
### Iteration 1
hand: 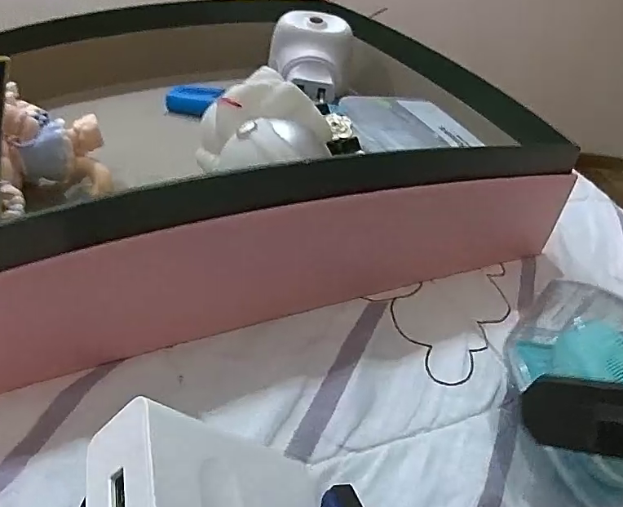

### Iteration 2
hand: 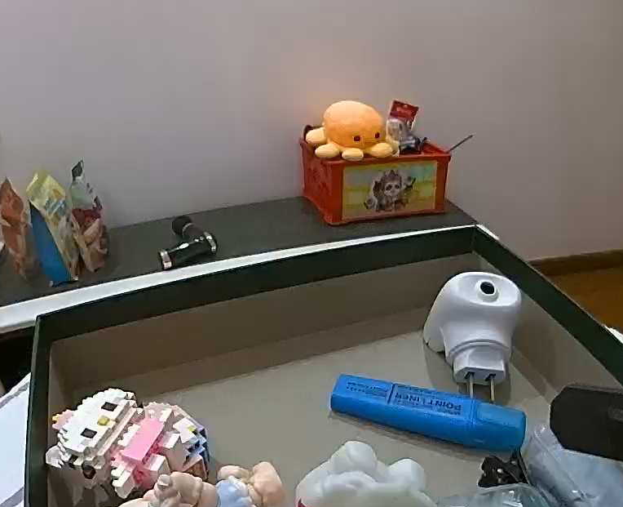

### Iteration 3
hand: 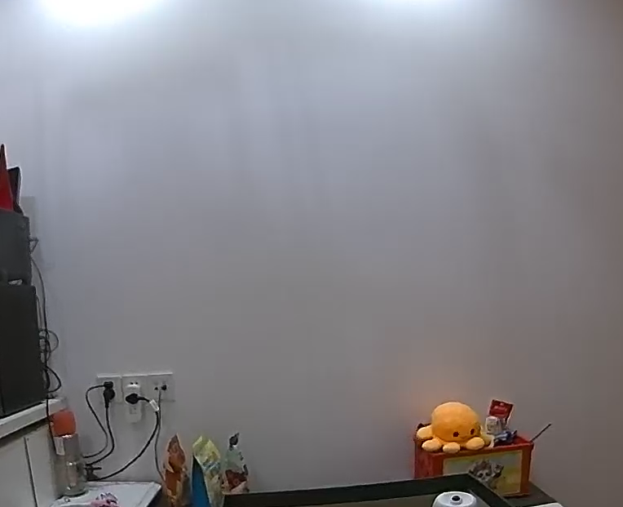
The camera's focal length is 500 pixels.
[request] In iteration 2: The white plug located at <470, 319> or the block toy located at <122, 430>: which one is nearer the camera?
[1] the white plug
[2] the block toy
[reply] 2
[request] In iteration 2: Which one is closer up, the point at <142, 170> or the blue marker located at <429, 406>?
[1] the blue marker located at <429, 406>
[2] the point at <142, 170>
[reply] 1
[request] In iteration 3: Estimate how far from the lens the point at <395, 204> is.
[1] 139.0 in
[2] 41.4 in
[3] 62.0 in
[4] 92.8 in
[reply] 3
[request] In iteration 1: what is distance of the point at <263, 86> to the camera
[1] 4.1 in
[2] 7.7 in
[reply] 2
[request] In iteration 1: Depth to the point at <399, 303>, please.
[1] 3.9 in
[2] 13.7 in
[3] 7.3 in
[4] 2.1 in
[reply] 3
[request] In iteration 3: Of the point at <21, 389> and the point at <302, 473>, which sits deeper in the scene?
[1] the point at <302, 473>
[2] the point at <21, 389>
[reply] 1
